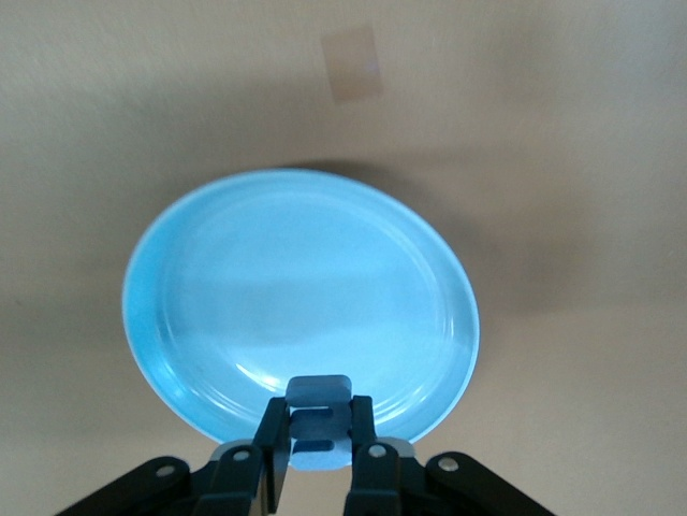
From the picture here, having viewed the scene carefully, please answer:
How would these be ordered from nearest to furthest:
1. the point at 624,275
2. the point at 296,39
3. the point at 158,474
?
1. the point at 158,474
2. the point at 296,39
3. the point at 624,275

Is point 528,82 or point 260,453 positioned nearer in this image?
point 260,453

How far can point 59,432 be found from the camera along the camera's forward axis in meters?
0.317

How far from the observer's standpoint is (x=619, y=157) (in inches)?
7.93

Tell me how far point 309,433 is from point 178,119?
0.162 m

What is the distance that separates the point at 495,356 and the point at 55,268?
10.86 inches

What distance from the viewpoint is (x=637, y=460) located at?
0.288 meters

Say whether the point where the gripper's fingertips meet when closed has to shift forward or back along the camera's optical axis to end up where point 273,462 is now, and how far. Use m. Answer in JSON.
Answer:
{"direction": "back", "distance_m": 0.038}

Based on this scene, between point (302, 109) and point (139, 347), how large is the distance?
164 mm

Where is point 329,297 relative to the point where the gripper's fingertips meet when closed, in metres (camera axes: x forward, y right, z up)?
(0.078, 0.000, 0.042)

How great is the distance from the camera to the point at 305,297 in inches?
9.57

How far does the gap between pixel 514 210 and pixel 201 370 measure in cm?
21.1

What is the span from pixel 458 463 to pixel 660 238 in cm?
18.7

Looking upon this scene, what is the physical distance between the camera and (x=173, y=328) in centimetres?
25.1

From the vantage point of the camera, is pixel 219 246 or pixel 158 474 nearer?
pixel 158 474

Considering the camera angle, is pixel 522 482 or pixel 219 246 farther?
pixel 522 482

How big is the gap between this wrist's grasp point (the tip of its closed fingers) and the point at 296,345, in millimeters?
97

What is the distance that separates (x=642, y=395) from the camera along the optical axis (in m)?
0.264

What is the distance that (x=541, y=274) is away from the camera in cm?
23.1

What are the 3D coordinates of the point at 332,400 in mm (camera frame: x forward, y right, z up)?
(148, -5, -49)

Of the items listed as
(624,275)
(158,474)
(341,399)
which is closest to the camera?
(158,474)

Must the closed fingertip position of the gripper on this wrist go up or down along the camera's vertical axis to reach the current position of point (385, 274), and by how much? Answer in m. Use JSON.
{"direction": "up", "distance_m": 0.056}

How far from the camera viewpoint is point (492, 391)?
0.270m

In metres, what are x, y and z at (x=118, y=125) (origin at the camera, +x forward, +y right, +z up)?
(0.211, -0.117, 0.070)

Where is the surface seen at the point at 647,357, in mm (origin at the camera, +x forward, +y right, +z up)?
(251, 183, -58)

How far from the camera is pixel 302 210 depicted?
21.8cm

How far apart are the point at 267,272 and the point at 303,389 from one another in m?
0.102
